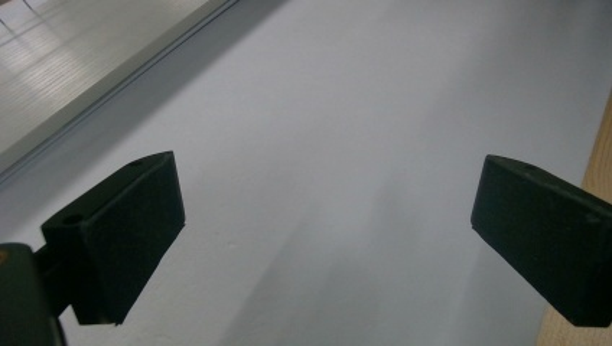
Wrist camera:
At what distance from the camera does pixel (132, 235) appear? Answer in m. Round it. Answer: Depth: 0.07 m.
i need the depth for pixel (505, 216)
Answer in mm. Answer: Approximately 75 mm.
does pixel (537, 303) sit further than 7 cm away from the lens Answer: yes
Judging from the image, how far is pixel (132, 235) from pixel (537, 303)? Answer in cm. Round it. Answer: About 14 cm, straight-line.
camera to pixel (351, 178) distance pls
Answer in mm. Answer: 160 mm, roughly.
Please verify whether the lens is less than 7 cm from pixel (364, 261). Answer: no
